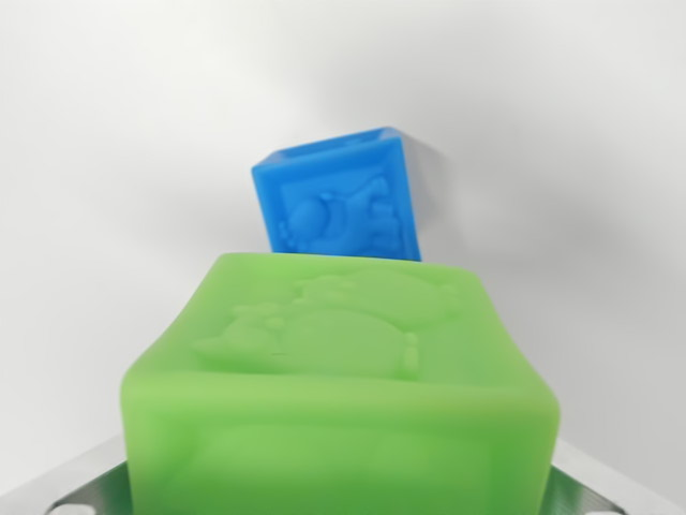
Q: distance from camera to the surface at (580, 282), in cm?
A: approximately 25.7 centimetres
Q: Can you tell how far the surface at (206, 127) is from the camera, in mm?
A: approximately 238 millimetres
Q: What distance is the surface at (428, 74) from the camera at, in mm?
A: approximately 232 millimetres
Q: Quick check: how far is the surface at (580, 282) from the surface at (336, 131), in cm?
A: approximately 13.4 centimetres
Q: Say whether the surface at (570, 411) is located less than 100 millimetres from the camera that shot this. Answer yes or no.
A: no
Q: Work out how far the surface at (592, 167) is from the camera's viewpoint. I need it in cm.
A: approximately 24.2 centimetres
